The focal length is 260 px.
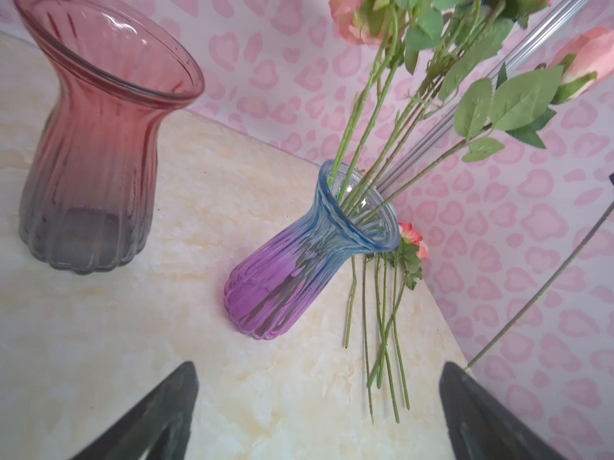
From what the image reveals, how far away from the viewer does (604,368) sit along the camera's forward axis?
510 millimetres

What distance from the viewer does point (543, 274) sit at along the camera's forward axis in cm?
60.0

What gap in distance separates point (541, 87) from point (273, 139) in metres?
0.550

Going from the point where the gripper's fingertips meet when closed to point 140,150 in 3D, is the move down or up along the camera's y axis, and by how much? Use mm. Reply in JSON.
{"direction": "up", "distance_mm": 110}

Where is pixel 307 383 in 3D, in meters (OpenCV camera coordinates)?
(0.002, 0.196, 0.352)

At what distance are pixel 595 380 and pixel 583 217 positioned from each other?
0.324 meters

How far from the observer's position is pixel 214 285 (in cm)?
35.2

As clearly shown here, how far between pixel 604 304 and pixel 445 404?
0.728 metres

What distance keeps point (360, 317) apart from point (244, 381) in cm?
25.5

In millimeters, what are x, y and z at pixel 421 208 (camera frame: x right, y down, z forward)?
(386, -66, 851)

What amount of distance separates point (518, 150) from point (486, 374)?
0.561m

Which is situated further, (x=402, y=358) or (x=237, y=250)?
(x=402, y=358)

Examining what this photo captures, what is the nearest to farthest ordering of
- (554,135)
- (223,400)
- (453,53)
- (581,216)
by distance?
(453,53), (223,400), (581,216), (554,135)

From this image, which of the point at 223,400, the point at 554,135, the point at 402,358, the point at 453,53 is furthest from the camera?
the point at 554,135

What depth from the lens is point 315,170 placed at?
722 mm

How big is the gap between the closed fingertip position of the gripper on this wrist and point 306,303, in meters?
0.209

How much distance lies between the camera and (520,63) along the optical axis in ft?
2.220

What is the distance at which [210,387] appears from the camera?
283 mm

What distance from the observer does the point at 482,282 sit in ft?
2.267

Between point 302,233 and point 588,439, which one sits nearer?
point 302,233

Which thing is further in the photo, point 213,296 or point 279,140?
point 279,140

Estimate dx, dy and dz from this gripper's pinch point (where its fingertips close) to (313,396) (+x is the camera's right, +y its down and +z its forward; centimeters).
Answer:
(0.7, 15.8, 25.3)

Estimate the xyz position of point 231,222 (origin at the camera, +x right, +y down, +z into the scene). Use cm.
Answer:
(-12.4, -1.1, 43.0)

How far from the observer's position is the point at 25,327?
0.229m

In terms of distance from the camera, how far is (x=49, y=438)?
0.203 metres

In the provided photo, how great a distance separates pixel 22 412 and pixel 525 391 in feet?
2.850

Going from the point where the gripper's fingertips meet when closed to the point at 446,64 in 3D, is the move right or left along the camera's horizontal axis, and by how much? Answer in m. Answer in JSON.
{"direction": "right", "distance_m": 0.134}
